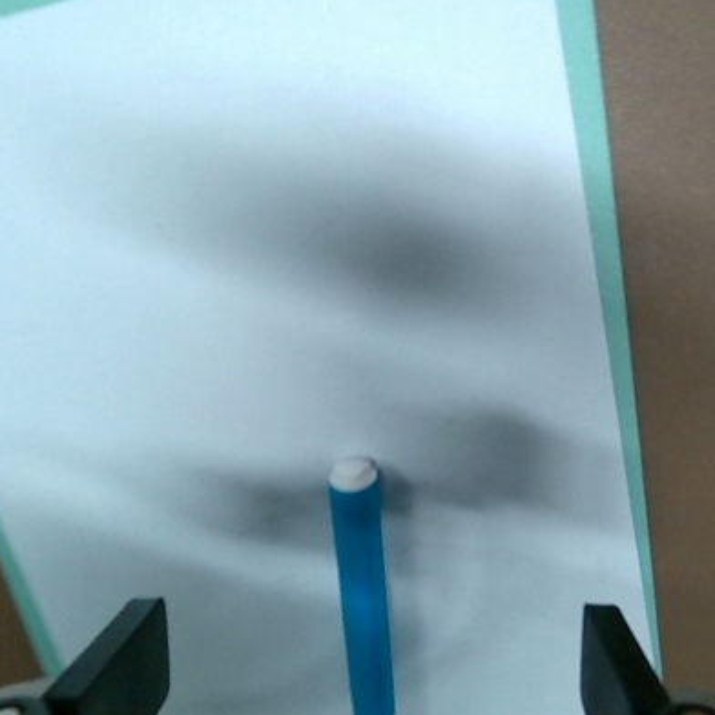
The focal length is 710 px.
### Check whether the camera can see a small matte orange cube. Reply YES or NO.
NO

